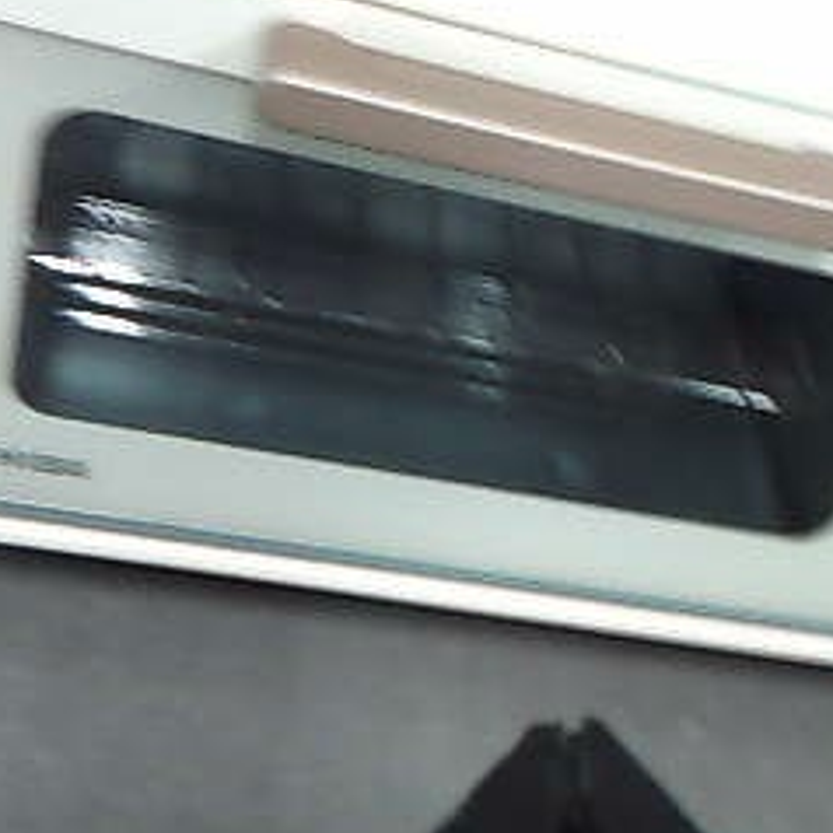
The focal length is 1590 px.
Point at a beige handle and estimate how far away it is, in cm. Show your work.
Position in the image: (323, 85)
Edges: (559, 192), (581, 103)
Span in the image = sqrt((581 - 559)^2 + (192 - 103)^2) = 92 px
True span: about 1.9 cm
Depth = focal length * true span / span in the image = 1590 * 1.9 / 92 = 32.8 cm
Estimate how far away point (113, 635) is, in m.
0.433
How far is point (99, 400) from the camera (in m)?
0.388
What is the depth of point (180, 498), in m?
0.411
